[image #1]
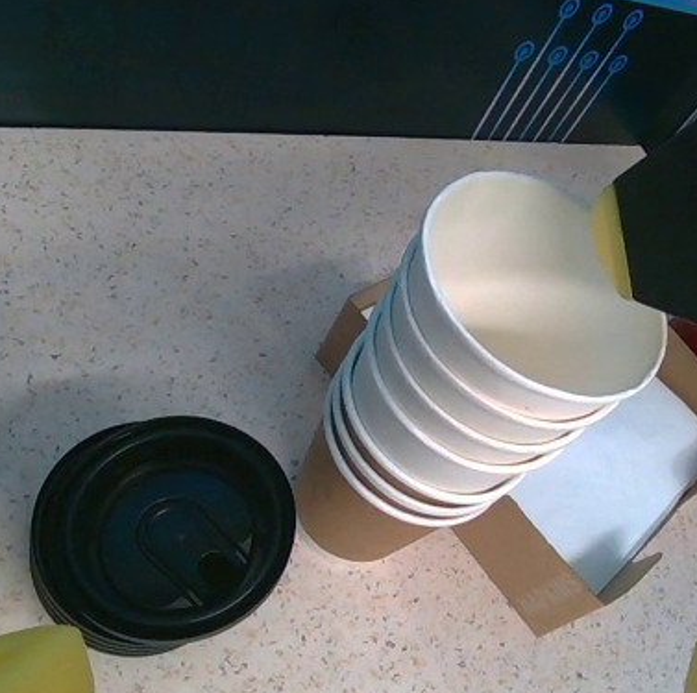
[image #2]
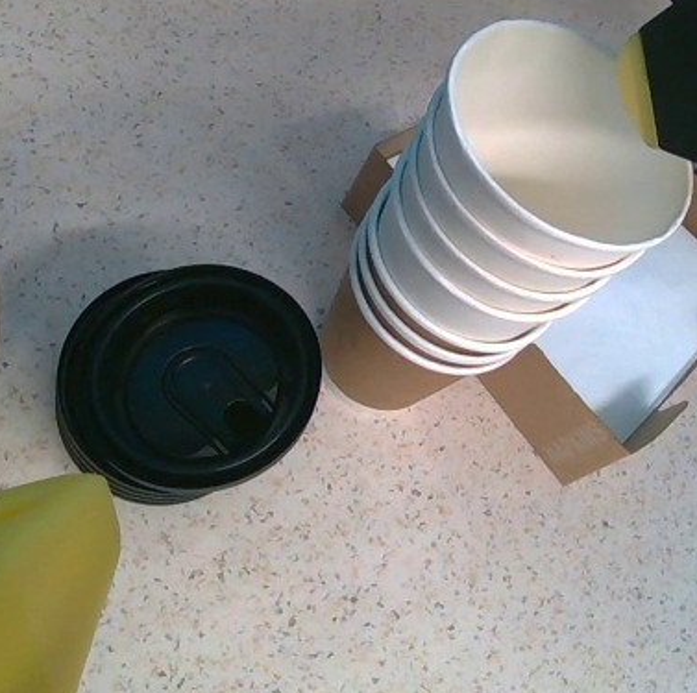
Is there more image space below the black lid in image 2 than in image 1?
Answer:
yes
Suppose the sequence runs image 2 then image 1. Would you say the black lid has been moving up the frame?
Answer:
no
